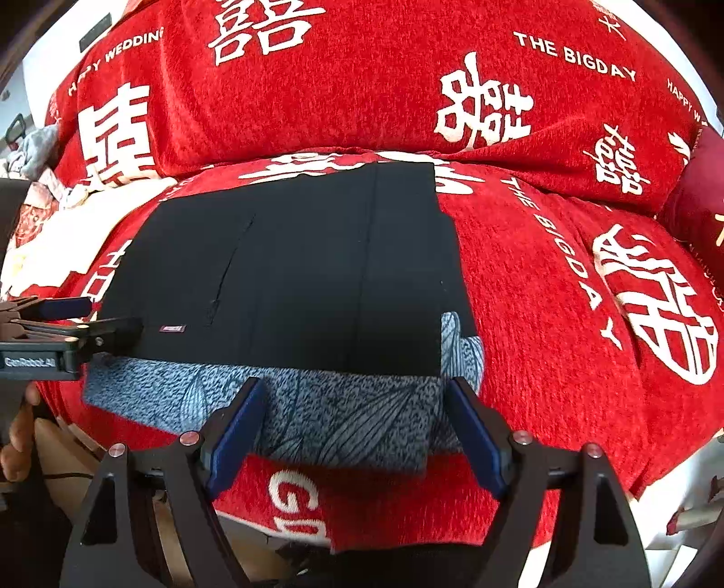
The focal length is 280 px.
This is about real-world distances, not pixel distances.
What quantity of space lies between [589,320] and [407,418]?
0.213 metres

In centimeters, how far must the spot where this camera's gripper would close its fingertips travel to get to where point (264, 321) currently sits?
5.8

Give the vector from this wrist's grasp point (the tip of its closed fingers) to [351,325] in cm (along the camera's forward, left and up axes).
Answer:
(0.4, 0.3, 2.8)

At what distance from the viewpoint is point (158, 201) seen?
15.94 inches

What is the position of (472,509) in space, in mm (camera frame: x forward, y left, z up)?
(122, -69, -119)

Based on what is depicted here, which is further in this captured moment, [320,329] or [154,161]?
[154,161]

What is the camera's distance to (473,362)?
12.2 centimetres

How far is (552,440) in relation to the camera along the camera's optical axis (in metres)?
0.136

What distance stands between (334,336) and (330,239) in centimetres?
6.6

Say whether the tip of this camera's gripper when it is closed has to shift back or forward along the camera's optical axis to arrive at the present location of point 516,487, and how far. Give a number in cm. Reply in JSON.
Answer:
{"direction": "back", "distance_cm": 7.8}

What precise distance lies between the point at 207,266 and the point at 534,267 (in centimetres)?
28.0

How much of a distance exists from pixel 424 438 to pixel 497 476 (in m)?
0.043

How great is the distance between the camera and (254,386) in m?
0.104

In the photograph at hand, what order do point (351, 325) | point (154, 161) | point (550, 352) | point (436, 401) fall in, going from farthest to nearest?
point (154, 161) > point (550, 352) > point (351, 325) > point (436, 401)

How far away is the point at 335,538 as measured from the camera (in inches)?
5.25

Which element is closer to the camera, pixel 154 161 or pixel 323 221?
pixel 323 221

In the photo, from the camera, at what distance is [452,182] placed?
1.152 ft

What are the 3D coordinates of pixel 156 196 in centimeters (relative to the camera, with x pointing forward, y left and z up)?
(42.1, 40.1, 22.4)

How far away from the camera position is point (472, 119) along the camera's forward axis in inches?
14.09

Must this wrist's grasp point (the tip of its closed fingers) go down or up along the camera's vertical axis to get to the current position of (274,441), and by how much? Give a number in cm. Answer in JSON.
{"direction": "down", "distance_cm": 2.2}

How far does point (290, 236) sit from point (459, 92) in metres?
0.407

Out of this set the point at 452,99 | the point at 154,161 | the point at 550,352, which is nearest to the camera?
the point at 550,352

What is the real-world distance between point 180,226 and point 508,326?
279mm

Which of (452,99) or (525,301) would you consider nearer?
(525,301)

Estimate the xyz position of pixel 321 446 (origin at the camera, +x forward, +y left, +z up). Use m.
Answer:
(0.105, 0.014, -0.057)

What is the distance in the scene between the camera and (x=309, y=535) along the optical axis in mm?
142

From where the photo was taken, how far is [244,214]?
19.4cm
